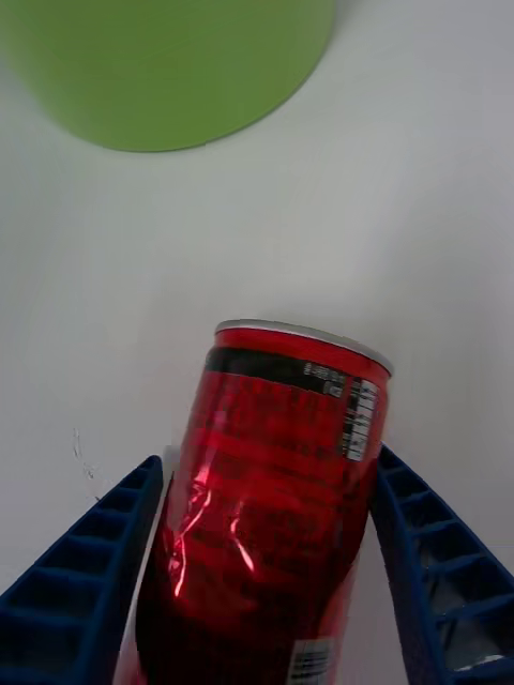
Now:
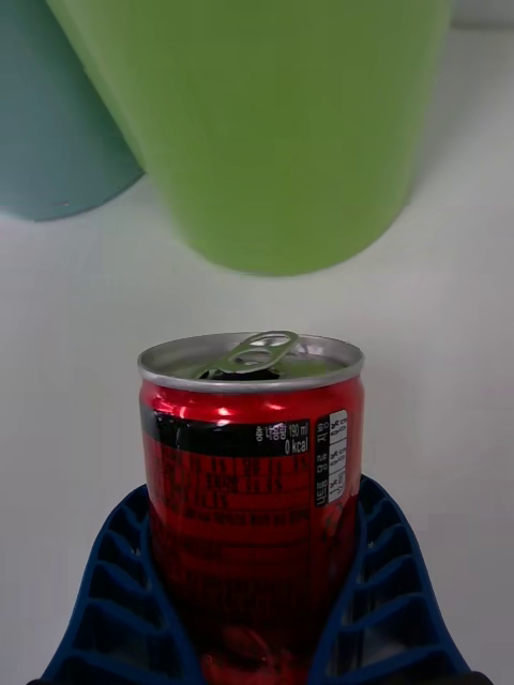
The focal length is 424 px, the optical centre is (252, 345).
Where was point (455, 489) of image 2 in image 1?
[411, 383]
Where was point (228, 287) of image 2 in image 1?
[114, 171]
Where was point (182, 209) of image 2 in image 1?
[17, 48]
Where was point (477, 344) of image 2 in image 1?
[428, 203]
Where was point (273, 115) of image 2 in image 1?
out of view
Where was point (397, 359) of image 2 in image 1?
[331, 233]
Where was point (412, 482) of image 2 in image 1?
hidden
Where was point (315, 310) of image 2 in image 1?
[225, 186]
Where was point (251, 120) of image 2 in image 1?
out of view
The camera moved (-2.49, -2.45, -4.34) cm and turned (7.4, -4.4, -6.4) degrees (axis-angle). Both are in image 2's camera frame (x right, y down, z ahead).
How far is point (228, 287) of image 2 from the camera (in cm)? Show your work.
Same point in image 1: (114, 171)
Lens distortion: small
Corrected for the turn = (114, 171) rotated by (-7.4, 4.4, 6.4) degrees = (170, 223)
Shift in y = 223 - 287 = -64 px
Pixels from centre = 223 - 345 = -122 px
Depth = (focal length * move down - pixels from centre * move ahead) / shift = (424 * (-2.45) - (-122) * (-4.34)) / (-64) = (-1038.8 - 529.48) / (-64) = -1568.28 / (-64) = 24.5 cm
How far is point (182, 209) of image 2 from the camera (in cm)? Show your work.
Same point in image 1: (17, 48)
Lens distortion: too large to triangulate
Depth ≈ 20.6 cm
